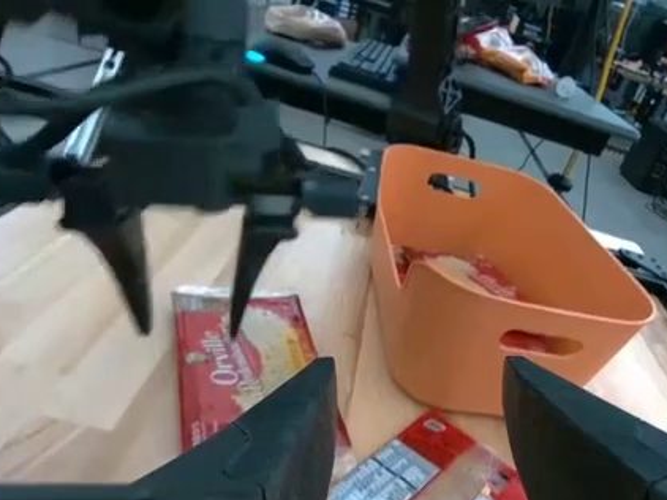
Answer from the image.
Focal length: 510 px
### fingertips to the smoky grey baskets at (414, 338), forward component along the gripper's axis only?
This photo doesn't show any smoky grey baskets.

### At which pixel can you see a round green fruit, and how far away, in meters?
I can't spot any round green fruit.

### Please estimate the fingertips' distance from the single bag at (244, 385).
Approximately 0.277 m.

